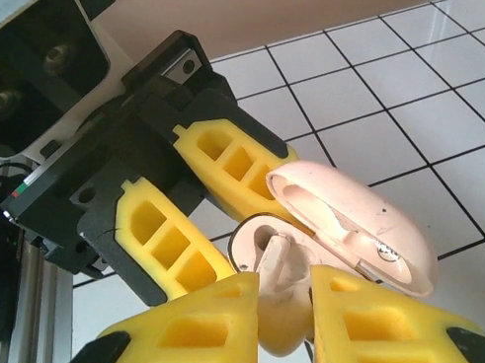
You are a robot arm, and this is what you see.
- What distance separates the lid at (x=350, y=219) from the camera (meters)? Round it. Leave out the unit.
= 0.10
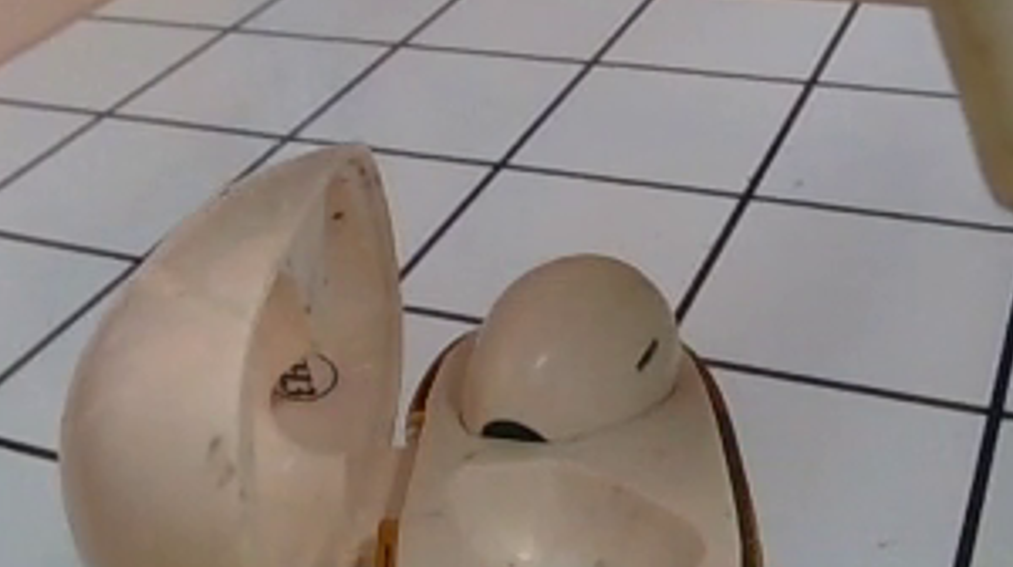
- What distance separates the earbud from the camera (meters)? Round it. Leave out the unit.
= 0.09
